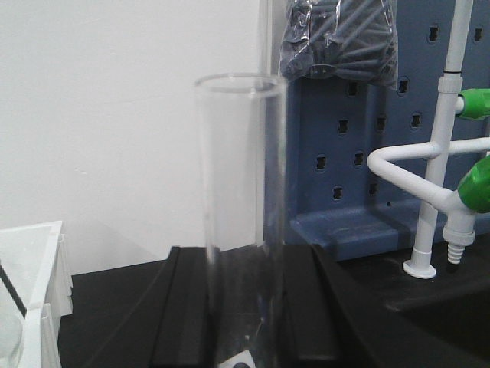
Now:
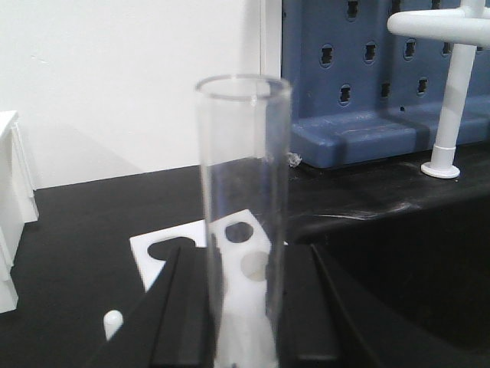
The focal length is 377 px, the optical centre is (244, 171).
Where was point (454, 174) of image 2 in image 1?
[430, 274]
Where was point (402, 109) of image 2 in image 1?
[388, 204]
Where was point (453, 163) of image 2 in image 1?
[430, 262]
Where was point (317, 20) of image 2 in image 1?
[313, 136]
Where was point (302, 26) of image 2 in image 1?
[300, 141]
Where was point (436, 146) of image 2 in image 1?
[415, 249]
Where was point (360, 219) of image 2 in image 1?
hidden
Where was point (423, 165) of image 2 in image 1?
[404, 264]
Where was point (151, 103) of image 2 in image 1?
[170, 202]
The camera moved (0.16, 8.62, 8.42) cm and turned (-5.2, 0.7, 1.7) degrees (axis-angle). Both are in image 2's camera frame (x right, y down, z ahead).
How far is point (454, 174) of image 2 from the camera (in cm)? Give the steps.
Same point in image 1: (430, 274)
Lens distortion: small
Corrected for the turn = (430, 274) rotated by (5.2, -0.7, -1.7) degrees = (423, 232)
Shift in y = 232 − 174 = 58 px
Pixels from centre = 232 − 171 = 61 px
Depth = (focal length × move down − pixels from centre × move ahead) ÷ shift = (377 × 8.62 − 61 × 8.42) ÷ 58 = (3249.74 − 513.62) ÷ 58 = 2736.12 ÷ 58 = 47.2 cm
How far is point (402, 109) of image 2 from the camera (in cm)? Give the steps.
Same point in image 1: (388, 204)
Lens distortion: small
Corrected for the turn = (388, 204) rotated by (5.2, -0.7, -1.7) degrees = (383, 165)
Shift in y = 165 − 109 = 56 px
Pixels from centre = 165 − 171 = -6 px
Depth = (focal length × move down − pixels from centre × move ahead) ÷ shift = (377 × 8.62 − (-6) × 8.42) ÷ 56 = (3249.74 − (-50.52)) ÷ 56 = 3300.26 ÷ 56 = 58.9 cm
